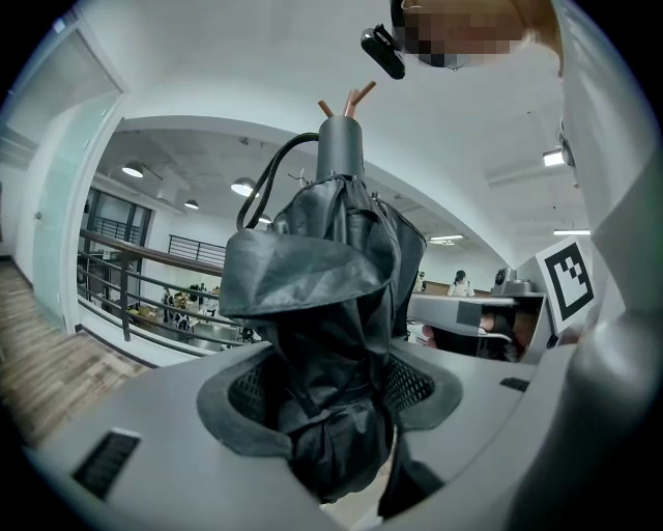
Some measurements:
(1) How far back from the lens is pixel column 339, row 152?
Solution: About 101 mm
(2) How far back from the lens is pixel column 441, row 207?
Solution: About 1665 mm
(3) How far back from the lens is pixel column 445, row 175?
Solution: About 1677 mm
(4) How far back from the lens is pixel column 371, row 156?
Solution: About 1338 mm
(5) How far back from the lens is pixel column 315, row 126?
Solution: About 1165 mm
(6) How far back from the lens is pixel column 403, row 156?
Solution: About 1451 mm
